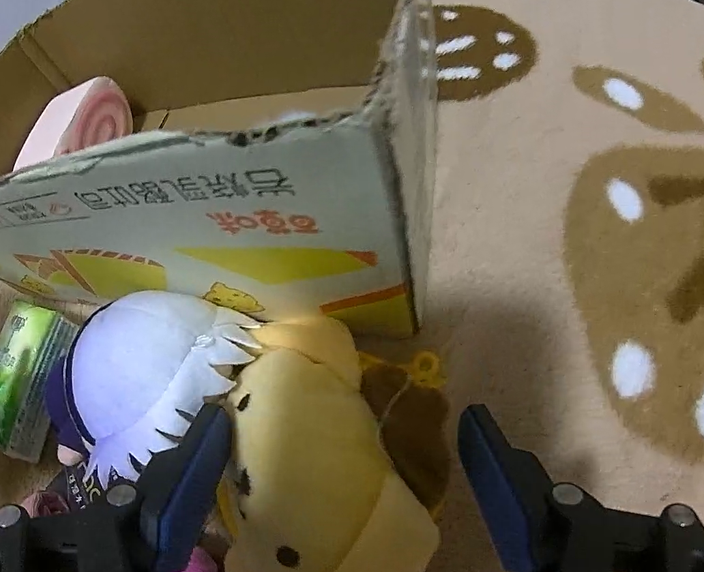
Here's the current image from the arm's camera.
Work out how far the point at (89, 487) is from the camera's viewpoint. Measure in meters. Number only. 0.129
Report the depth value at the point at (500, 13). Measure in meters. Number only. 0.242
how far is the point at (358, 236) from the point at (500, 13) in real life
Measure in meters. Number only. 0.260
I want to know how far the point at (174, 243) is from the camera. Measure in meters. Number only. 0.106
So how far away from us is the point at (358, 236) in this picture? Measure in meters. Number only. 0.092
